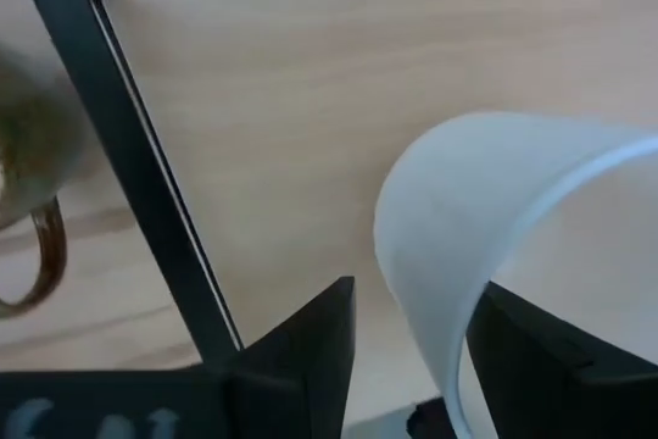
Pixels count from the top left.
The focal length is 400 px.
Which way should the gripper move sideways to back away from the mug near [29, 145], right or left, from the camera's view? Right.
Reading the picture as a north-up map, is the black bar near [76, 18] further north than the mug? Yes.
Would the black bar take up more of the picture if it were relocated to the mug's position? No.
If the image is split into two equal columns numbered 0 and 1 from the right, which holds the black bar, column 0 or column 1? Column 1.
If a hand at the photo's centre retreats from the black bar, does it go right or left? Right.
